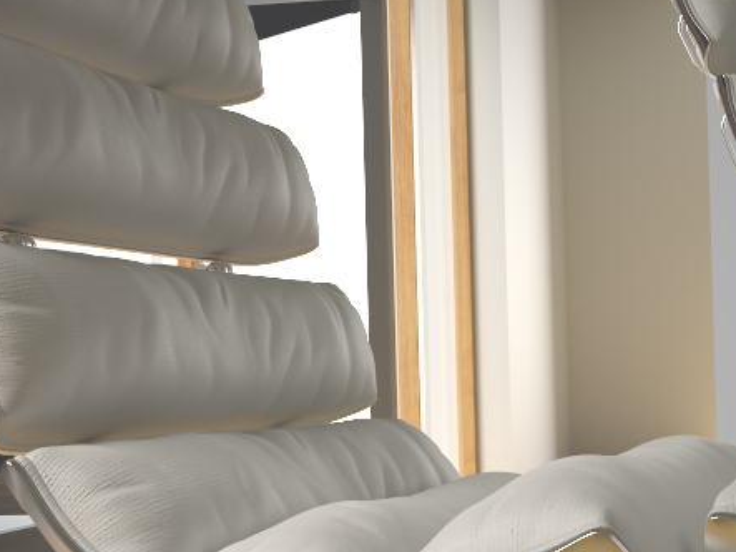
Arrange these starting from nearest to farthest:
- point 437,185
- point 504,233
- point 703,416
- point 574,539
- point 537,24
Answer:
1. point 574,539
2. point 437,185
3. point 504,233
4. point 537,24
5. point 703,416

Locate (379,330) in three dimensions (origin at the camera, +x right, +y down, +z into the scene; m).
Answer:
(0.03, 0.15, 4.06)

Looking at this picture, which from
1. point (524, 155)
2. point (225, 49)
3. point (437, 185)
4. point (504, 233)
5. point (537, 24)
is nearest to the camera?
point (225, 49)

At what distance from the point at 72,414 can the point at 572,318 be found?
6629mm

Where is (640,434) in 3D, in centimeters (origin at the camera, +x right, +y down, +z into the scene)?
(138, 80, 733)

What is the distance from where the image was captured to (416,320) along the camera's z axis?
14.6 ft

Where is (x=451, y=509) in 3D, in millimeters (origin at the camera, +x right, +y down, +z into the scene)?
(57, 160, 1003)

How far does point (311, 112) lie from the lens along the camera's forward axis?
11.4ft

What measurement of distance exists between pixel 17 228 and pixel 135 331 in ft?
0.45

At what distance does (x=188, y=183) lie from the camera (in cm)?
117

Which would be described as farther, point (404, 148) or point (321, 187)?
point (404, 148)

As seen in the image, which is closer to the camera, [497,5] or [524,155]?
[497,5]

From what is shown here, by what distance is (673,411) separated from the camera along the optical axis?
24.0 feet

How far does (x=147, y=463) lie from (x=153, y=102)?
353 mm

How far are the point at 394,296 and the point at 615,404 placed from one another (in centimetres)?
338

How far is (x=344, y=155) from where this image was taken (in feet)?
12.4

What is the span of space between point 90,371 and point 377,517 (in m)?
0.20

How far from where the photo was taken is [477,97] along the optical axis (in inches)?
216

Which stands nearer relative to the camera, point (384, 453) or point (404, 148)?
point (384, 453)

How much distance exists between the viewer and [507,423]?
5.39 metres

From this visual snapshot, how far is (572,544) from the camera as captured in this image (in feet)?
2.38

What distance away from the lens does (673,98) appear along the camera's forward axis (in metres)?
7.40

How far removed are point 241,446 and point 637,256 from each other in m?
6.56
